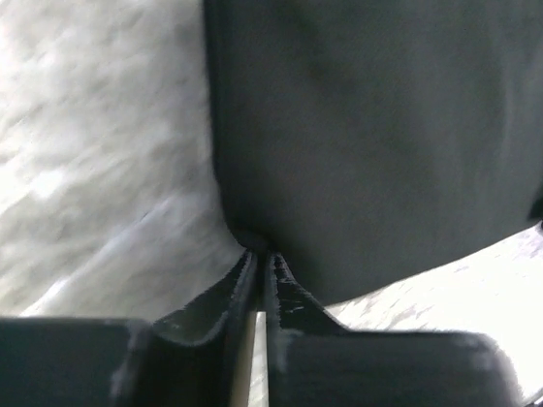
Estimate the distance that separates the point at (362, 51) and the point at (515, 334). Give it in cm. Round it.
32 centimetres.
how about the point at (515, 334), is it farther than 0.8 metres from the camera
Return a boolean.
False
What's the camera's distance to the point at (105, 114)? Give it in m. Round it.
0.11 metres.
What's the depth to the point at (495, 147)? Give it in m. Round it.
0.20 metres.
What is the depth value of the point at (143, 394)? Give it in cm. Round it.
3 centimetres.
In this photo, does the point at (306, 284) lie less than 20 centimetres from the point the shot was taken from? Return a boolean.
True
